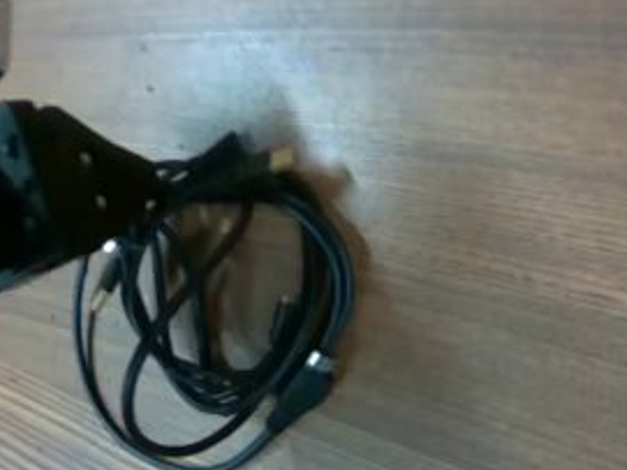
Which object, point (577, 438) or point (378, 193), has more distance to the camera?
Answer:
point (378, 193)
Can you tell how far point (385, 200) is from the camera in cm?
Answer:
approx. 36.5 cm
I'd like to know the distance between point (385, 200) and point (378, 193). In cm, please.
Answer:
approx. 0.5 cm
